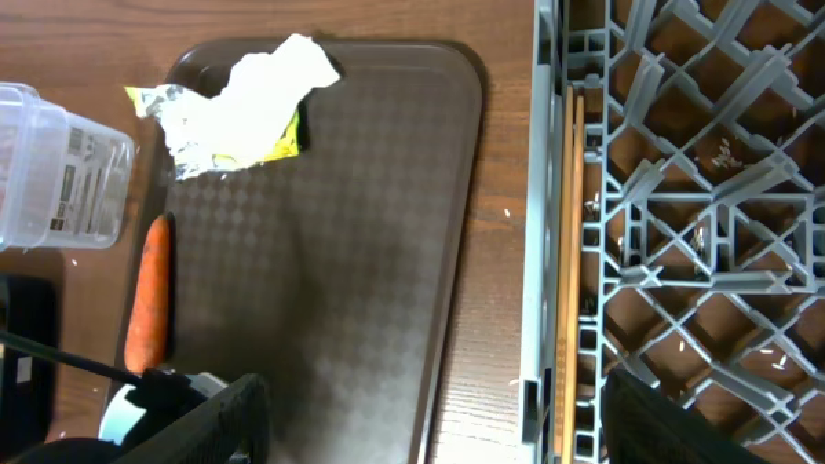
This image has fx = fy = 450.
> I want to touch the grey rack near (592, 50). How should I move, in my own frame?
10.9 cm right, 6.6 cm up, 27.4 cm forward.
> Side of the dark brown serving tray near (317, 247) with respect to the end effector: left or right?
Left.
> How far ahead, along the approach direction, is the dark brown serving tray from the gripper fingers?
Roughly 26.0 cm.
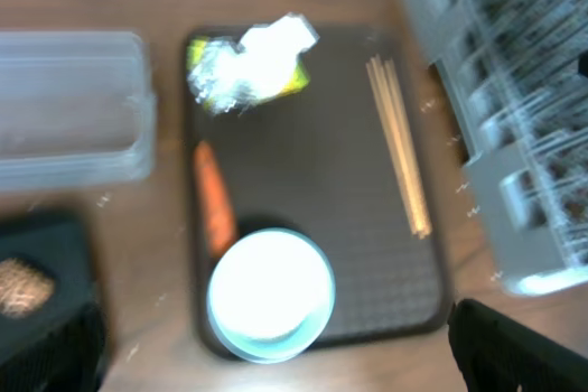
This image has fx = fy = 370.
> How far ahead, along the approach direction, is the light blue cup from the gripper fingers?
Roughly 23.4 cm.
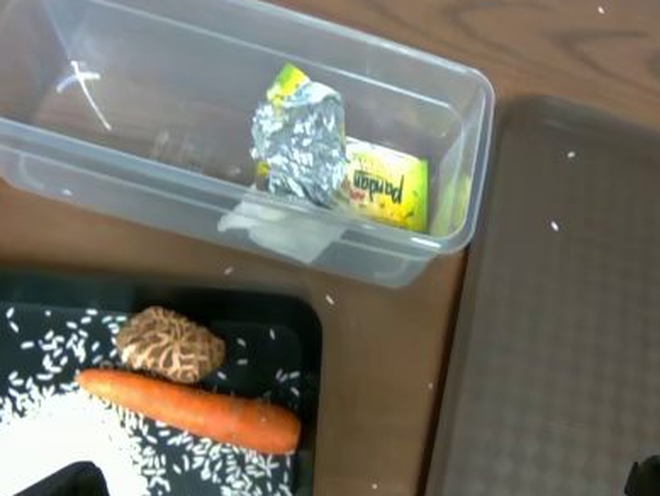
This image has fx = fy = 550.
> How far ahead, along the approach direction, is the small orange carrot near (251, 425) from the gripper fingers?
Roughly 18.4 cm.
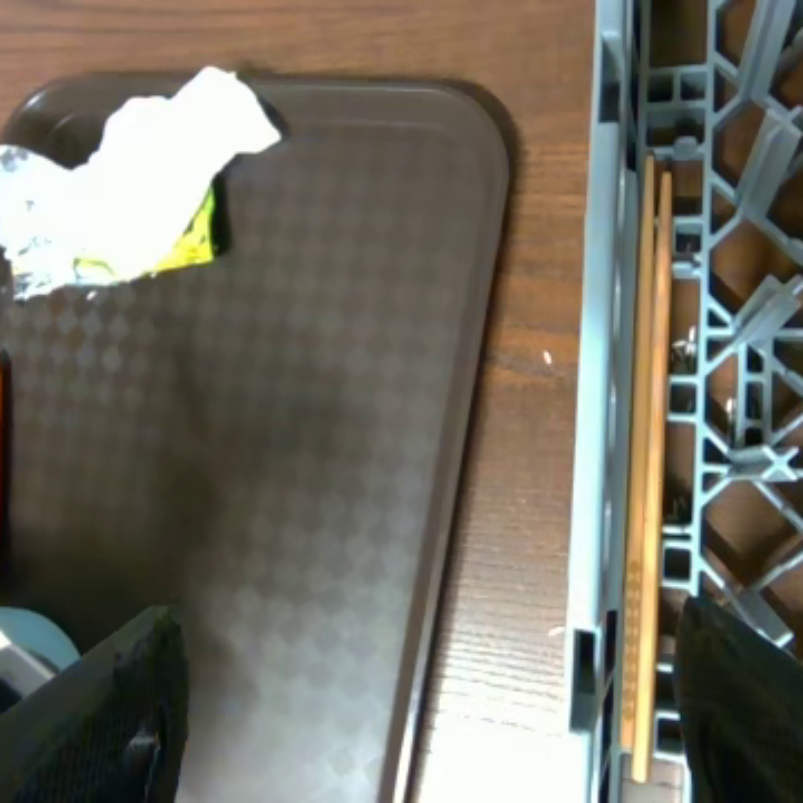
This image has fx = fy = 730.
> How far ahead, along the approach direction, is the thin wooden stick near (650, 190) from the gripper fingers?
Roughly 24.0 cm.
